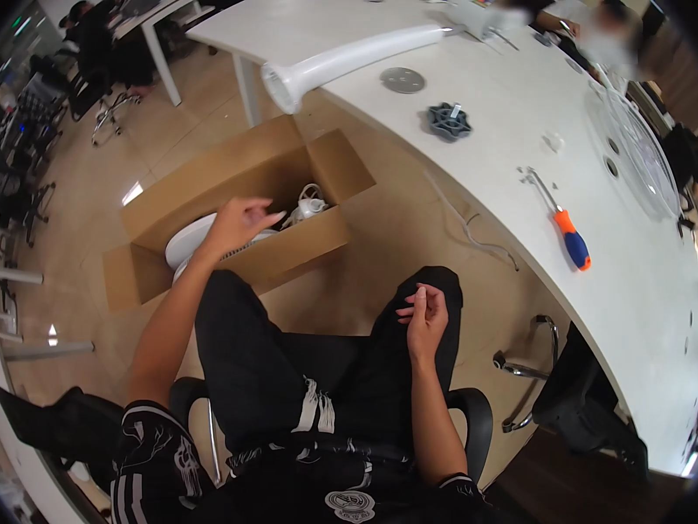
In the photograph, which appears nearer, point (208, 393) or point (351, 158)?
point (208, 393)

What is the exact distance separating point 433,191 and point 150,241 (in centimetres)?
113.6

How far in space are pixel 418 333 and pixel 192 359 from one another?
1.435 ft

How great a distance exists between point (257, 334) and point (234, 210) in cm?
25.8

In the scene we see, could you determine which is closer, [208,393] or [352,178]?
[208,393]

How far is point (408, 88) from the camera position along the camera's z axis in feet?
1.31

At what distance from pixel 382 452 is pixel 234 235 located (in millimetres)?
435

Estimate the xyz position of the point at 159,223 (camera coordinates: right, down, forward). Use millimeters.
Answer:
(-539, -111, 622)

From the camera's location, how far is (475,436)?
35.9 centimetres

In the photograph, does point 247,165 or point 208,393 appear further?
point 247,165

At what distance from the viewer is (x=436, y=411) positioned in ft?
1.23

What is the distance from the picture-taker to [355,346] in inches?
22.06

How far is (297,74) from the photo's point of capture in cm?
33.4

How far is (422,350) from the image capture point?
40.3cm

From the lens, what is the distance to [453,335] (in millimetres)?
504

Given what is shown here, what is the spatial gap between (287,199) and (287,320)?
0.55 meters

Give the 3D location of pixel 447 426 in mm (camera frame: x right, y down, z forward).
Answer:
(166, 273, 364)

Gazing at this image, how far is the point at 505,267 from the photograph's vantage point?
1107mm

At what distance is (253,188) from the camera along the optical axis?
0.65 metres

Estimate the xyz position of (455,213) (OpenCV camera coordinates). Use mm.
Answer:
(483, -217, 1135)

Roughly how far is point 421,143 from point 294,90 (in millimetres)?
210
